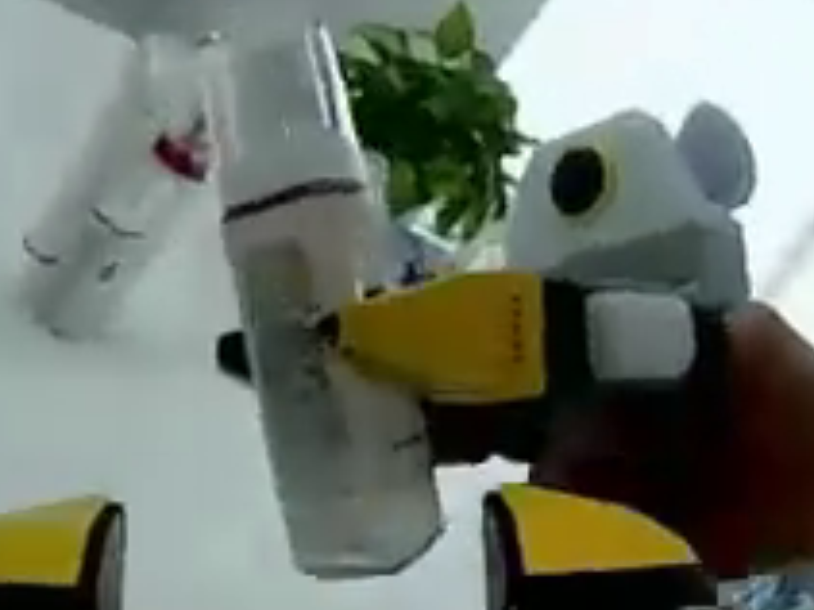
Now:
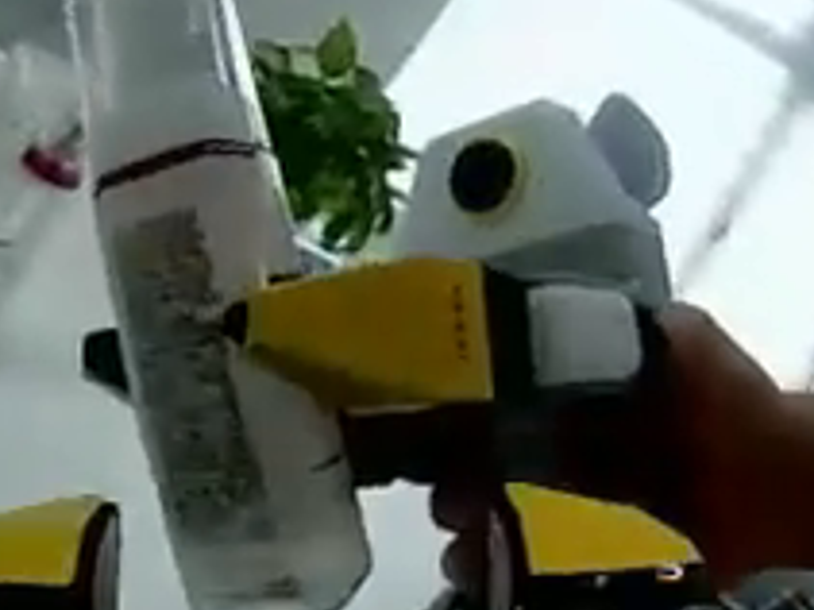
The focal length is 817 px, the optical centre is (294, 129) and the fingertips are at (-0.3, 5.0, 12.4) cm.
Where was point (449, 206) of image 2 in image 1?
[548, 207]
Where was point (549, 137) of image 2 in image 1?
[637, 147]
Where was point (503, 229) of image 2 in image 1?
[594, 230]
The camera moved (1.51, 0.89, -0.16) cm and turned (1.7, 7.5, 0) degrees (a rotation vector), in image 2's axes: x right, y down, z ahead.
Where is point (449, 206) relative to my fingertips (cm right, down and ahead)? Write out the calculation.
In image 1: (548, 207)
Lens distortion: too large to triangulate
Estimated depth ≈ 23.8 cm
Right of the camera = (x - centre x) × depth / focal length = (449 - 294) × 23.8 / 817 = 4.5 cm
Down from the camera = (y - centre y) × depth / focal length = (206 - 129) × 23.8 / 817 = 2.2 cm
From the fingertips = (right, down, depth) - fingertips = (4.5, 2.2, 23.8) - (-0.3, 5.0, 12.4) = (4.8, -2.8, 11.4) cm
If I closed now, would that point be between the fingertips? no
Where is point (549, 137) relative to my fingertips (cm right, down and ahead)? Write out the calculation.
In image 1: (637, 147)
Lens distortion: large, but it has little effect on this depth
With the camera's turn undone = (637, 147) rotated by (-1.7, -7.5, 0) degrees = (517, 170)
Disparity in y = 170 - 137 = 33 px
Pixels from centre = 170 - 129 = 41 px
Depth = (focal length × move down - pixels from centre × move ahead) / disparity = (817 × 0.89 - 41 × (-0.16)) / 33 = (727.13 - (-6.56)) / 33 = 733.69 / 33 = 22.2 cm
Right of the camera ≈ 7.2 cm
Down from the camera ≈ 0.2 cm
From the fingertips = (right, down, depth) - fingertips = (7.2, 0.2, 22.2) - (-0.3, 5.0, 12.4) = (7.5, -4.8, 9.8) cm
If I closed now, would that point be between the fingertips? no
